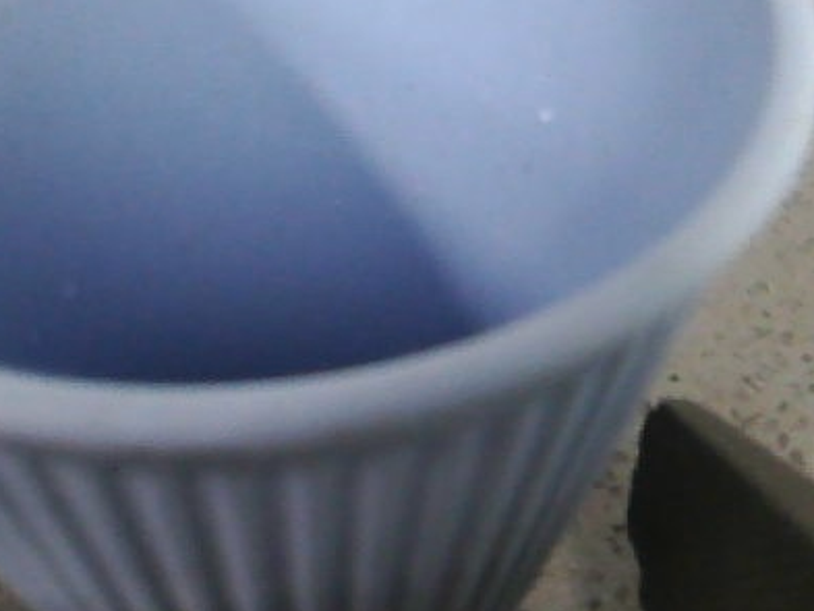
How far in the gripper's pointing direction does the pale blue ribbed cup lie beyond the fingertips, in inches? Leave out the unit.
0.8
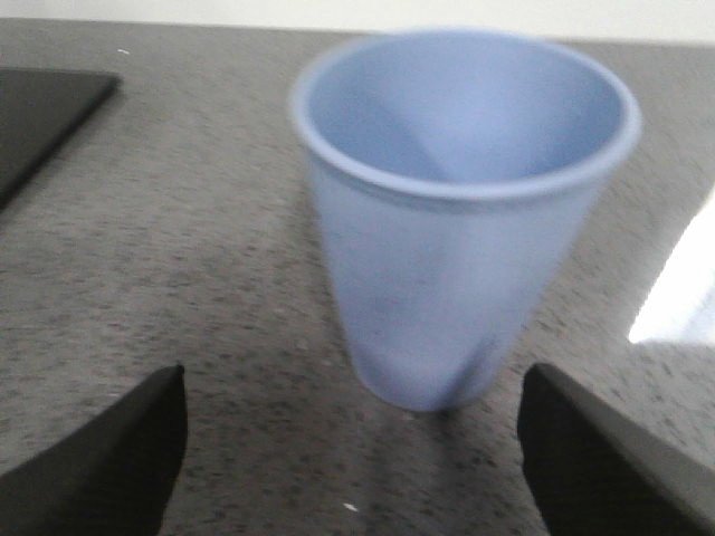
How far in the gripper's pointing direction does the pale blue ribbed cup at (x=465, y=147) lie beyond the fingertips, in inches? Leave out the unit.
3.4
